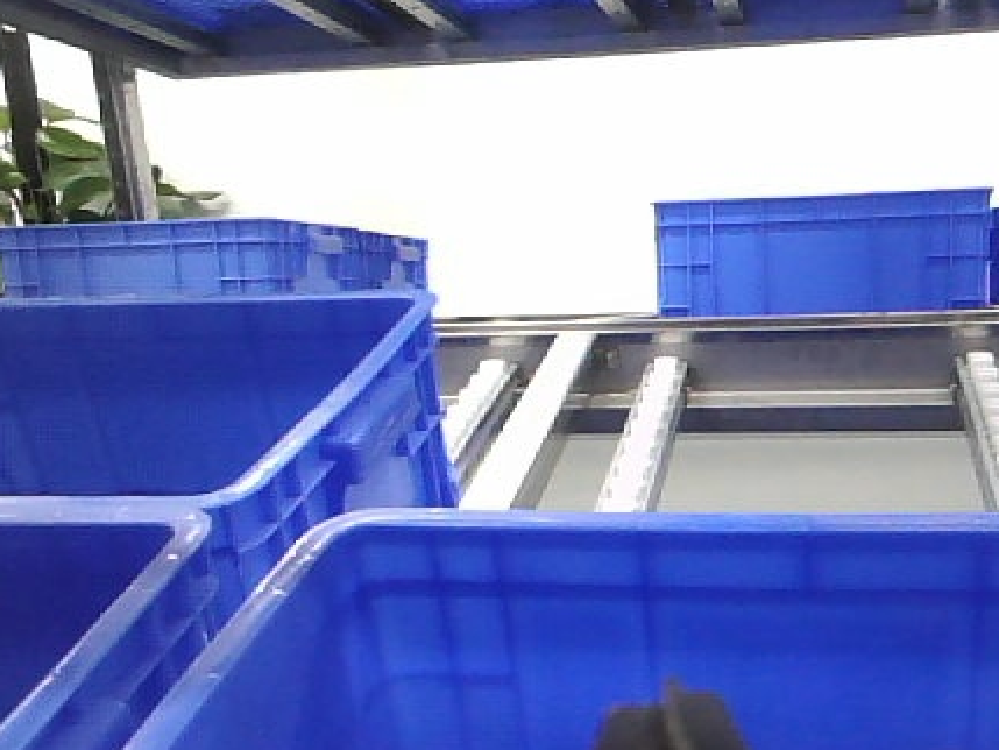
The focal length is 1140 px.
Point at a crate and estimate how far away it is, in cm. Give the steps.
Pixel: (890, 252)
Edge pixels: (660, 260), (988, 247)
Size in pixels = √((988 − 660)² + (260 − 247)²) = 328 px
True size ≈ 37.9 cm
Depth = focal length × true size / size in pixels = 1140 × 37.9 / 328 = 131.7 cm
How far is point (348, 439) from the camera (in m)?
0.607
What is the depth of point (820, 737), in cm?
49.7
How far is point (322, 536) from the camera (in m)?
0.476
